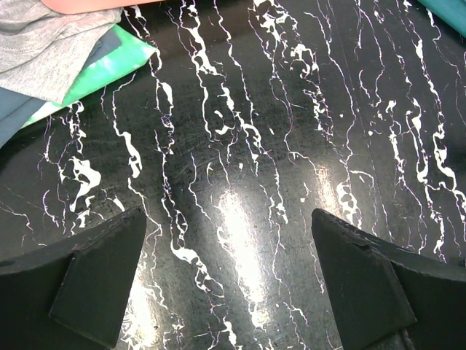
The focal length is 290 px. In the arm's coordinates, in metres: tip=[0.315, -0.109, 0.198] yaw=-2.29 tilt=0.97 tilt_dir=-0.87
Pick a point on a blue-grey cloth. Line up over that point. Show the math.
Blue-grey cloth: at (18, 107)
Spot straight below the gripper: (196, 207)
Gap right in the picture: about -0.175 m
Gap up in the picture: about 0.094 m
Picture right, in the arm's axes = (cos(yaw), sin(yaw)) = (cos(-2.29), sin(-2.29)) = (-0.659, -0.752)
Picture up, in the arm's axes = (-sin(yaw), cos(yaw)) = (0.752, -0.659)
Move = gap right * picture right + gap up * picture up = -0.175 * (-0.659, -0.752) + 0.094 * (0.752, -0.659) = (0.186, 0.070) m
Target = tip + move = (0.315, -0.109) + (0.186, 0.070) = (0.501, -0.039) m
Distance to move = sqrt(0.186^2 + 0.070^2) = 0.199 m
Lined up before the move (within 0.02 m)? 0.199 >= 0.02, so no
